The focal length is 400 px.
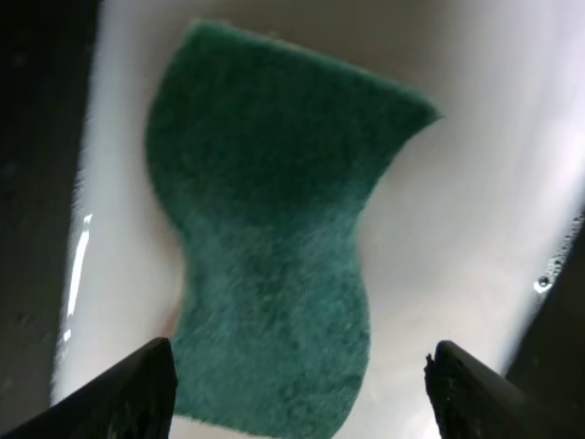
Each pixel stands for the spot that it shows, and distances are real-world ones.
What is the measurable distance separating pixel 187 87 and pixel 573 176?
0.442ft

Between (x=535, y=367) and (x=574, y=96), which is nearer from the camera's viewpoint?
(x=574, y=96)

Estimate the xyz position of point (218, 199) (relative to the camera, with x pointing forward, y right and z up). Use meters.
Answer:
(0.102, -0.019, 0.005)

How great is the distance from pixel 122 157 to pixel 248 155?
0.048m

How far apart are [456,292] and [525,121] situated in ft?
0.215

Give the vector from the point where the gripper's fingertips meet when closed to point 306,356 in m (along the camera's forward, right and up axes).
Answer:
(0.023, 0.003, -0.007)

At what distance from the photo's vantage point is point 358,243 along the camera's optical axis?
139 millimetres

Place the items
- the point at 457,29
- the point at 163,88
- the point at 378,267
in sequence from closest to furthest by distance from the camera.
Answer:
1. the point at 163,88
2. the point at 457,29
3. the point at 378,267

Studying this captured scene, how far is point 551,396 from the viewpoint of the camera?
0.145 m

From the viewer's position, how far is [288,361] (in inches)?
4.61

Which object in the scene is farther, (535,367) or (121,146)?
(535,367)

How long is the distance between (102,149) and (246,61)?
2.24 inches

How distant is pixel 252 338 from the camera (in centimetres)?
11.5

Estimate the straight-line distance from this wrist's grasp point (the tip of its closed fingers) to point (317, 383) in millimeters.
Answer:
33

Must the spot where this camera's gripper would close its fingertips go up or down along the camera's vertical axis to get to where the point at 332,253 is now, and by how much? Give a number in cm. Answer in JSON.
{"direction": "up", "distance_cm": 2.4}

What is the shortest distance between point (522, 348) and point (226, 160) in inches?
5.59

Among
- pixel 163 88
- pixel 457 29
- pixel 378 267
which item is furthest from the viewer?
pixel 378 267

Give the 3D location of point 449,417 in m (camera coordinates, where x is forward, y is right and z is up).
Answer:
(0.084, 0.034, -0.043)

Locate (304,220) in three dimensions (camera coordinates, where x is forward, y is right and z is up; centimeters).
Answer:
(10.5, 0.3, 0.0)

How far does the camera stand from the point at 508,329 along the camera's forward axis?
157 millimetres

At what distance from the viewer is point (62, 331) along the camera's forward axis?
0.137 m

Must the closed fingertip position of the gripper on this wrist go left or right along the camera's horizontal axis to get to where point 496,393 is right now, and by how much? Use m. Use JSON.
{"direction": "right", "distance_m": 0.033}

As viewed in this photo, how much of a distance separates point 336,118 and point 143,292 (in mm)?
89

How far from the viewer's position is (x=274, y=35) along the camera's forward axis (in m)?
0.117

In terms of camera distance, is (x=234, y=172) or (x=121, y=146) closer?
(x=234, y=172)

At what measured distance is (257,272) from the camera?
0.357 ft

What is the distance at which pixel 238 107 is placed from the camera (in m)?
0.094
